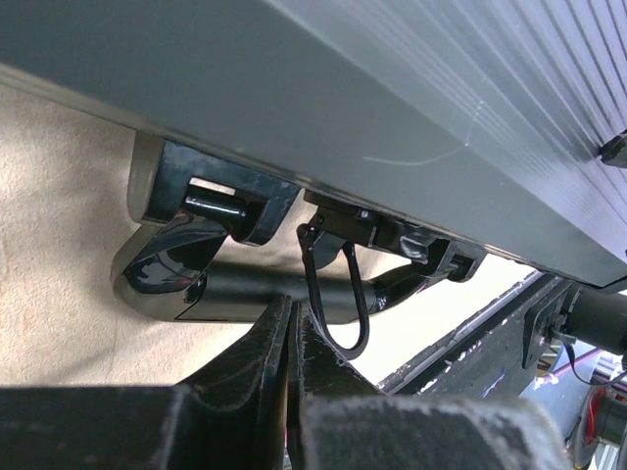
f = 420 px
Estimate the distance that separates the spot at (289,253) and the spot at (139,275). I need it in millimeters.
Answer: around 73mm
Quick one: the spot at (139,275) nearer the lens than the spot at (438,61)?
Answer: nope
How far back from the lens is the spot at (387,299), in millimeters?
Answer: around 197mm
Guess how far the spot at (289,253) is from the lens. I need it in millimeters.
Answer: around 176mm
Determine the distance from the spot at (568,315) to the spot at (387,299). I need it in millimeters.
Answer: around 341mm
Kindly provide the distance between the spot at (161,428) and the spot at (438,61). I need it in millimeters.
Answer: around 58mm
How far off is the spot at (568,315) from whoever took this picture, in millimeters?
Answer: around 439mm
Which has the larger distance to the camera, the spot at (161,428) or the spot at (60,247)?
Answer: the spot at (60,247)
